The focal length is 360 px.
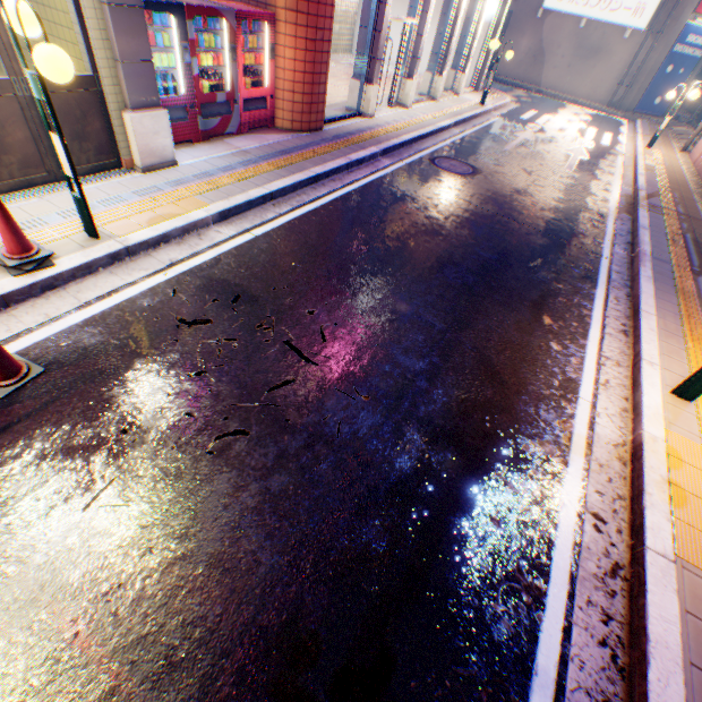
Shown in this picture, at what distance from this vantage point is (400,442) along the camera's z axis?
348 cm

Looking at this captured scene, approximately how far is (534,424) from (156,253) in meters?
5.19

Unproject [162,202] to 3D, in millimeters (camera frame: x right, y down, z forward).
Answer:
(-2847, -2250, 5541)

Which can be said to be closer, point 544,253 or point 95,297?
point 95,297

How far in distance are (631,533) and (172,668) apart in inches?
144

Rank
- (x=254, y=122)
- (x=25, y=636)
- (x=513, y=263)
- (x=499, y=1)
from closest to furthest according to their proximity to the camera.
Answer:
1. (x=25, y=636)
2. (x=513, y=263)
3. (x=254, y=122)
4. (x=499, y=1)

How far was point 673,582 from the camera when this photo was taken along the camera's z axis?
8.97ft

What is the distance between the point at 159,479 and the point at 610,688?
352 cm

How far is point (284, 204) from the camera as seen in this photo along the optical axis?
21.7 feet

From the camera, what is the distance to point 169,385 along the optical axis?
139 inches

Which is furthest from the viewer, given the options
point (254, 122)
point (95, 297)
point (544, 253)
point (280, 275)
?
point (254, 122)

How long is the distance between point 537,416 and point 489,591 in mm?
1991

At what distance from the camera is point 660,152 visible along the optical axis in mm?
15635

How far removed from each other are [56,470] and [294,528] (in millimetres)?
1893

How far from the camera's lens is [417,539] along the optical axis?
2869mm

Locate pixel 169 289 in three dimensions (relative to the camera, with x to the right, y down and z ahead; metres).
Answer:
(-2.23, -0.76, 4.50)

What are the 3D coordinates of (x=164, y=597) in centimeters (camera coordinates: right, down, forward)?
(-122, 161, 237)

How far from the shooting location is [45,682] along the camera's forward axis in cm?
202

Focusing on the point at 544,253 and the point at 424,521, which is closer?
the point at 424,521

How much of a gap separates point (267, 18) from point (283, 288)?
6390 mm

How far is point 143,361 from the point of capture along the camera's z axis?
12.0ft

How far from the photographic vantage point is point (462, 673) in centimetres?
233

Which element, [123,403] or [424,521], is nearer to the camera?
[424,521]
